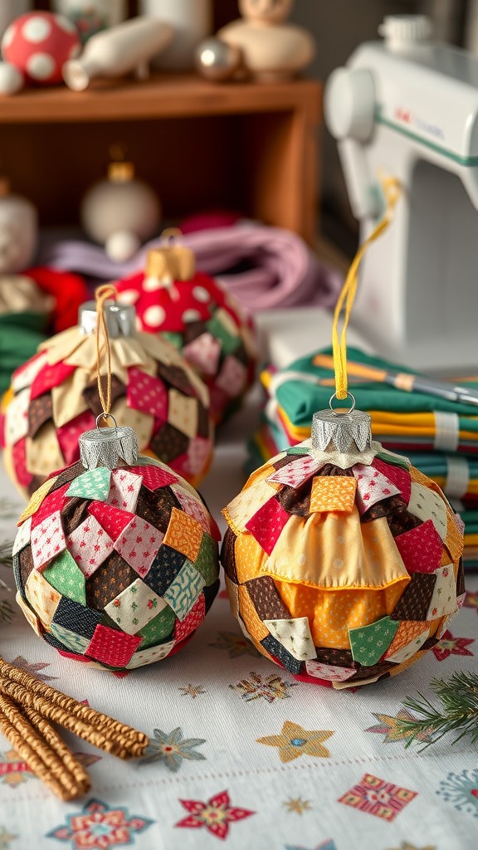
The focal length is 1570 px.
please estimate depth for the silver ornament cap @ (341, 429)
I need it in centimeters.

Close to 51.1 cm.

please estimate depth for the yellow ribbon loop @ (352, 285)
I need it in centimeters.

Close to 57.3 cm.

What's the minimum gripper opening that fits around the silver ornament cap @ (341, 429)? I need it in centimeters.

It's about 1.9 cm across.

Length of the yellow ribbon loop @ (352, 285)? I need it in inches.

Somewhere around 3.1 in.

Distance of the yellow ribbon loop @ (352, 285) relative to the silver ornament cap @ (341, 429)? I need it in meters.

The distance is about 0.081 m.

